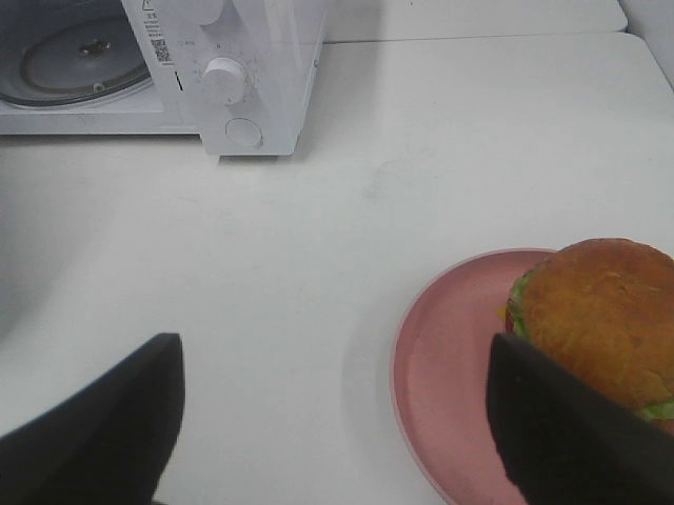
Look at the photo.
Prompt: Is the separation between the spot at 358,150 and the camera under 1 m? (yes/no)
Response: Yes.

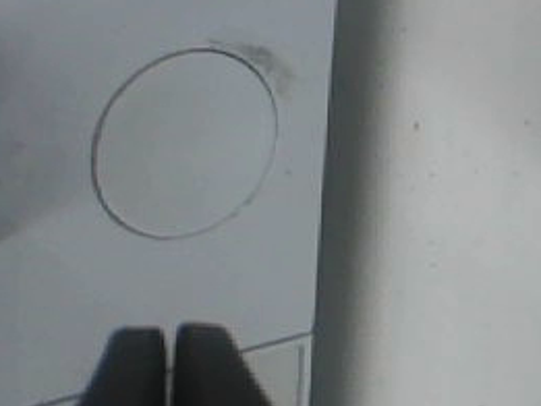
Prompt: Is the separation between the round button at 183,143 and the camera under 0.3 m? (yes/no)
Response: Yes.

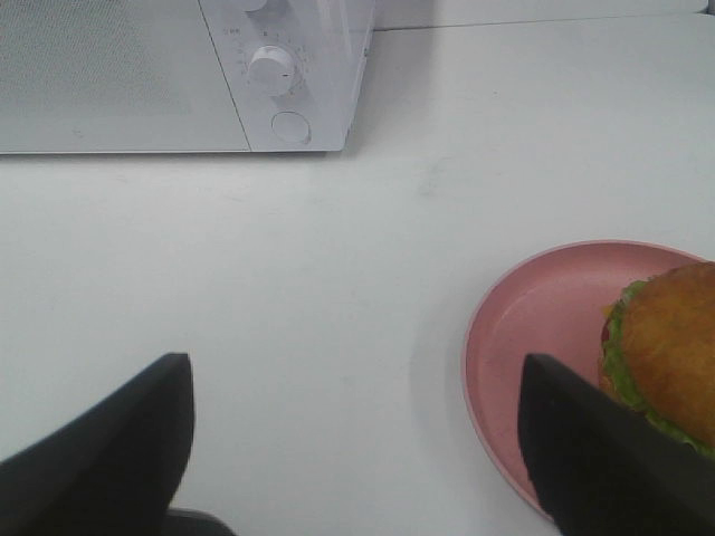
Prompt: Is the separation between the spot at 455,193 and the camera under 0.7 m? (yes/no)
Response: Yes.

